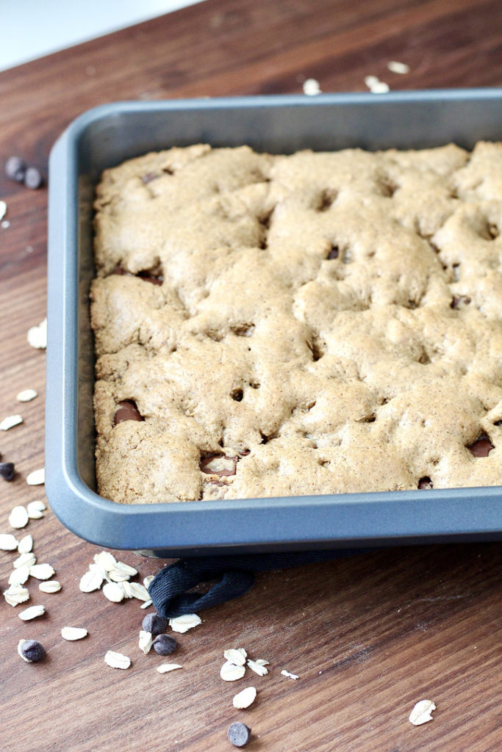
depth of the fabric loop at <228, 574>
Give it in mm.
Answer:
about 527 mm
